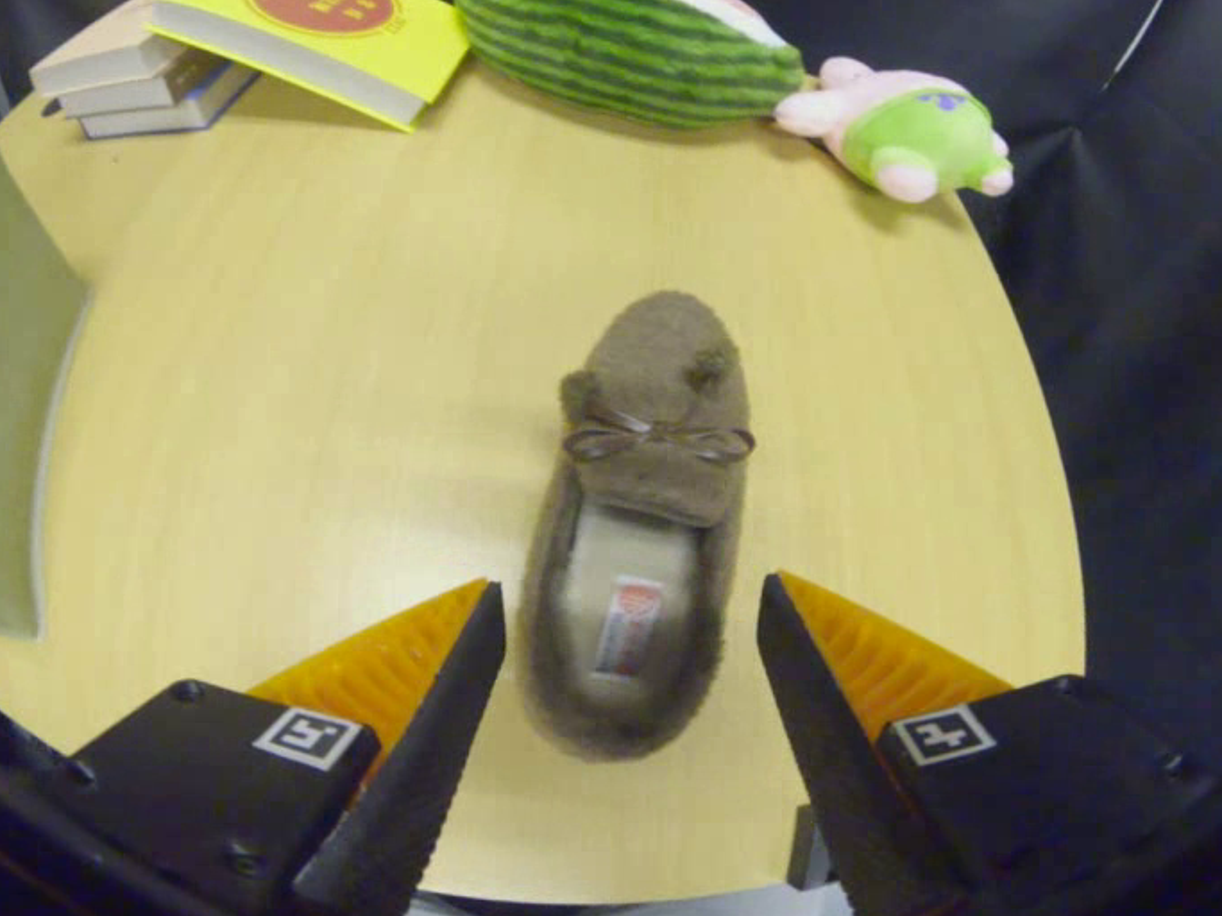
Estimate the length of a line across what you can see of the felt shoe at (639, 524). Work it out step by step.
Actual size ≈ 7.5 cm
Endpoints: (547, 510), (734, 540)
Size in the image = √((734 - 547)² + (540 - 510)²) = 189 px
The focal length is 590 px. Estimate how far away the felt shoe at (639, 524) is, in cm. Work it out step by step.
Distance from the camera = focal length × actual size / size in the image = 590 × 7.5 / 189 = 23.4 cm
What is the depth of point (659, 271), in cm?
37.1
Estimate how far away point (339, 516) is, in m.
0.250
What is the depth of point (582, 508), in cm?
22.2
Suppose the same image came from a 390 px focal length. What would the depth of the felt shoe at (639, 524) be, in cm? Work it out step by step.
Distance from the camera = focal length × actual size / size in the image = 390 × 7.5 / 189 = 15.5 cm
